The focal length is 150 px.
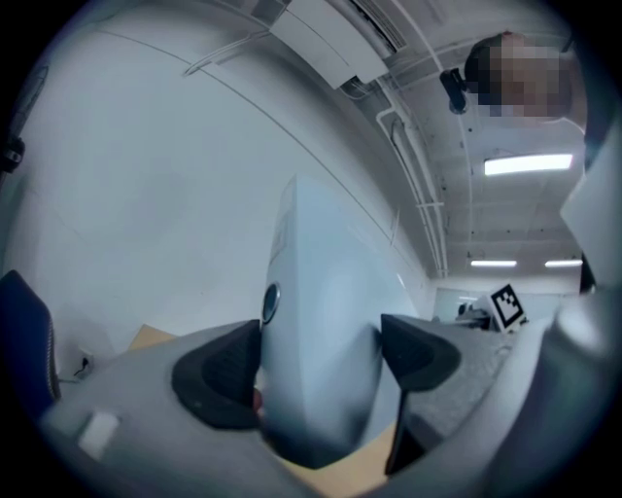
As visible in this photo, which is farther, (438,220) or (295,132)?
(438,220)

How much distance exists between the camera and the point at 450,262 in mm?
3877

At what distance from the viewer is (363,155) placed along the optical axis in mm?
1566

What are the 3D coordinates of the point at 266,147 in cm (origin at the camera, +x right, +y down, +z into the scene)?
(-31.9, -62.7, 78.9)

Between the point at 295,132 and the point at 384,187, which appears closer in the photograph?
the point at 295,132

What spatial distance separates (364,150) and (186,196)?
188.6 centimetres

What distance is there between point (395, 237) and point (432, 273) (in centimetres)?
356.6

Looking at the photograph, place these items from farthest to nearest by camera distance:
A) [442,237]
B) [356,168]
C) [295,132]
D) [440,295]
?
[440,295]
[442,237]
[356,168]
[295,132]

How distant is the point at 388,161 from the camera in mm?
1936

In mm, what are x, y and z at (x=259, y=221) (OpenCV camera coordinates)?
(-323, -144, 770)

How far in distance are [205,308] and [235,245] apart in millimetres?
346

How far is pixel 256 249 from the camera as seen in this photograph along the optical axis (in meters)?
0.756

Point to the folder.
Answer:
(315, 340)

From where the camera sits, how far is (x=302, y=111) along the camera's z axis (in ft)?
3.212

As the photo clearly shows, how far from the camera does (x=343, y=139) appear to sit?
51.87 inches

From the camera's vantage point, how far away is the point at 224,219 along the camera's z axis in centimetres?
65.0

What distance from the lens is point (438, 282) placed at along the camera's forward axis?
3.889 meters

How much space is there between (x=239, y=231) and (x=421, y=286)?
4.123 m
